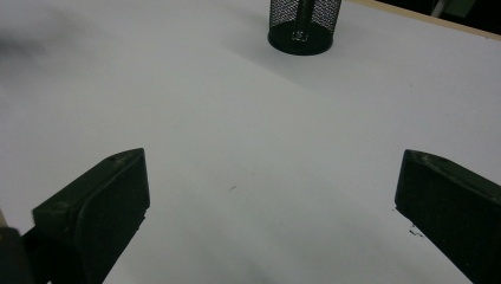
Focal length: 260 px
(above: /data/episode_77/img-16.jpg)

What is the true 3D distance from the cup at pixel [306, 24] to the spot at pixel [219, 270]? ~9.9 inches.
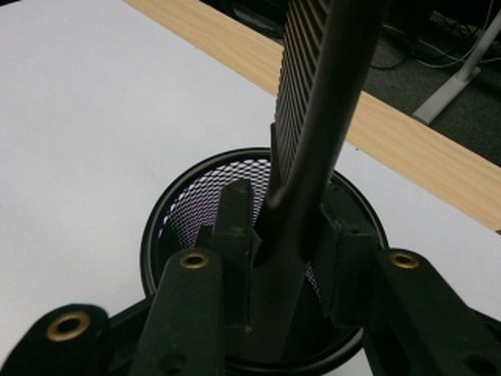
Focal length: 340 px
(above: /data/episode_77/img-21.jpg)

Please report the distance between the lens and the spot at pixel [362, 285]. ~3.1 inches.
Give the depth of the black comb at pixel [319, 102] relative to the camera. ~2.5 inches.
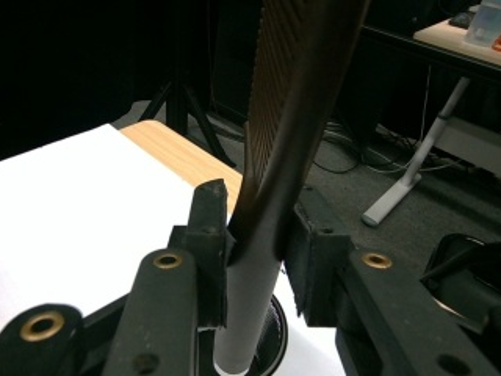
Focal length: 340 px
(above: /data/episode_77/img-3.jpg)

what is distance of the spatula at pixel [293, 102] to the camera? ~2.5 inches.
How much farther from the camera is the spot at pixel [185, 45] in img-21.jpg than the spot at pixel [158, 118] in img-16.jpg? 4.9 inches.
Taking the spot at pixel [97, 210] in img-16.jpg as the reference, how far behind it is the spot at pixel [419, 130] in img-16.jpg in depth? ~6.4 inches.
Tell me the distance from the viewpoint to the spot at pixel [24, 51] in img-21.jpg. ~13.2 inches.
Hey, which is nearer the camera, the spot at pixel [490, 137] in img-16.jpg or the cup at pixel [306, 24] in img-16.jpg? The spot at pixel [490, 137] in img-16.jpg.
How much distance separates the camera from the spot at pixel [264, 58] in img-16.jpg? ~11.8 inches.
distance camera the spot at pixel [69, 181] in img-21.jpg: ~9.9 inches.
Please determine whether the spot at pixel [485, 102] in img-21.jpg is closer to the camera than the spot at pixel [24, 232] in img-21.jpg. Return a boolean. False
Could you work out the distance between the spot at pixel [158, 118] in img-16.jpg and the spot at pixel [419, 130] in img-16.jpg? ~9.1 inches.
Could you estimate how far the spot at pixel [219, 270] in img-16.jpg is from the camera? ~5.8 inches.
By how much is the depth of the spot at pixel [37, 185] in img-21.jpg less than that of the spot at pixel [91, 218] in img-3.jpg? 6.7 inches.
